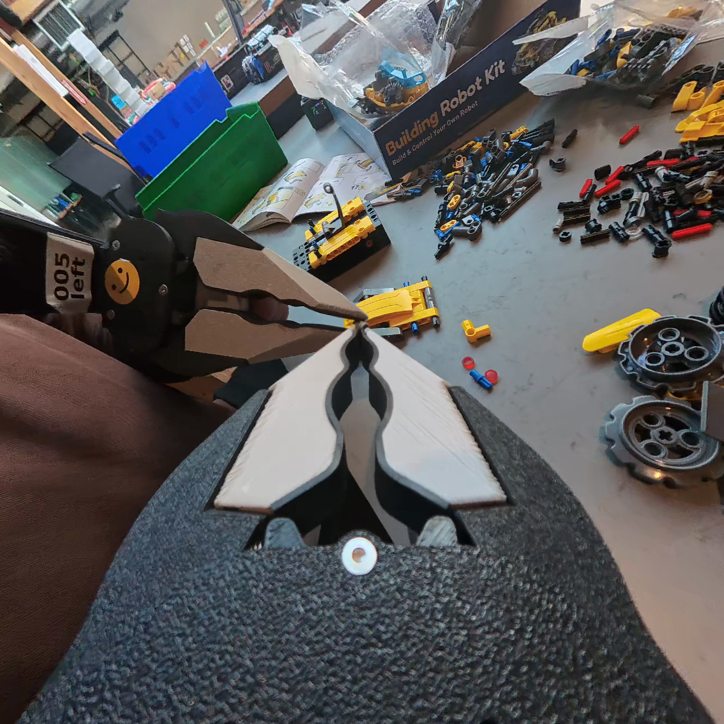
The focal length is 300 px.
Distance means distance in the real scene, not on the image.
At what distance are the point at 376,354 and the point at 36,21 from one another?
7.112 metres

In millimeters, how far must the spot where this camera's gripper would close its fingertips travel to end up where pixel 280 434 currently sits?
83

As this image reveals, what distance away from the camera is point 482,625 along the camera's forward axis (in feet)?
0.144

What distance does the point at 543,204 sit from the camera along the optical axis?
0.246 meters

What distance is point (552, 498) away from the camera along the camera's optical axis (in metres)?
0.065

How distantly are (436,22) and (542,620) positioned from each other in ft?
2.499

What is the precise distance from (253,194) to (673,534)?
27.98 inches

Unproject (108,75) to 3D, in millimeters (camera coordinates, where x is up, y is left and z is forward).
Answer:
(2909, 2579, 3090)

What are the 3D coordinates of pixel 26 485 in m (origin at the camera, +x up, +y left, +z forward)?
(-0.070, 0.190, 0.172)

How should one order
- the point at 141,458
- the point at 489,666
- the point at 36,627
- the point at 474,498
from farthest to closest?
the point at 141,458 > the point at 36,627 > the point at 474,498 > the point at 489,666

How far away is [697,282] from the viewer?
166 mm

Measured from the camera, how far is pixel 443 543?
56 millimetres

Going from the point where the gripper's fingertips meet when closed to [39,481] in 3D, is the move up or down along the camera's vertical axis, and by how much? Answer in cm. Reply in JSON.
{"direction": "down", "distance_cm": 8.4}

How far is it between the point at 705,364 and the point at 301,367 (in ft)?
0.579

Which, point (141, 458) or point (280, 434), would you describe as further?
point (141, 458)

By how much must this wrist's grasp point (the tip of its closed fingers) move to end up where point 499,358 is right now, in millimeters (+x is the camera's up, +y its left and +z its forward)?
(-12, -90, 45)

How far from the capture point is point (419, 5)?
464 millimetres

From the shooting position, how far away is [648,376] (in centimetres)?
14.7

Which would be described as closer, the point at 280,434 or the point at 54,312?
the point at 280,434

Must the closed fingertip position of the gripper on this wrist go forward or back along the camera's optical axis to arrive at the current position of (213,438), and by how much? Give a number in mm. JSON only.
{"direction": "back", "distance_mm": 74}

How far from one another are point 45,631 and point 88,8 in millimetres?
7066

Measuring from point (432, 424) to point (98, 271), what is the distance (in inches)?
8.31

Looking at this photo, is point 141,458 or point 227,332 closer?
point 227,332

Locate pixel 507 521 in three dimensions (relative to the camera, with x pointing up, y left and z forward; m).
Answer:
(-0.032, -0.029, 0.061)

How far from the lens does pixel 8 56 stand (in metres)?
3.220

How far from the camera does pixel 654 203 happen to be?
0.636 feet

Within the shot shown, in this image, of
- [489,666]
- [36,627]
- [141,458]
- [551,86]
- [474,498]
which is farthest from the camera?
[551,86]
